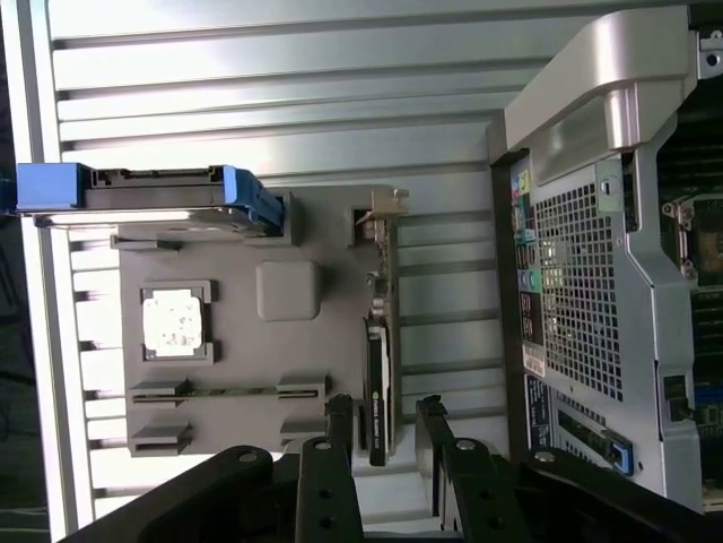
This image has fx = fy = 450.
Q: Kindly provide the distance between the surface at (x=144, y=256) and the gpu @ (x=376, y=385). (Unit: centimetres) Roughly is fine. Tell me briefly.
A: distance from the surface at (x=144, y=256) to the gpu @ (x=376, y=385) is roughly 21 cm
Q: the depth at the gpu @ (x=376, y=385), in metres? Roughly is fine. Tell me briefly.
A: The gpu @ (x=376, y=385) has a depth from the camera of 0.28 m.
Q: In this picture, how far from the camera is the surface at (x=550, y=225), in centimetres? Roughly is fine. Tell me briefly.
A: Seen from the camera, the surface at (x=550, y=225) lies at a depth of 28 cm.
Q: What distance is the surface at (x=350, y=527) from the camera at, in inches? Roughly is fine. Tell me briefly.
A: Along the camera's viewing axis, the surface at (x=350, y=527) is 3 in out.
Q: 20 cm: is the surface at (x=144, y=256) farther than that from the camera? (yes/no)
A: Yes.
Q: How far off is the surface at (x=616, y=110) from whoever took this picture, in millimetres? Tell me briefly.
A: The surface at (x=616, y=110) appears at a camera distance of 196 mm.
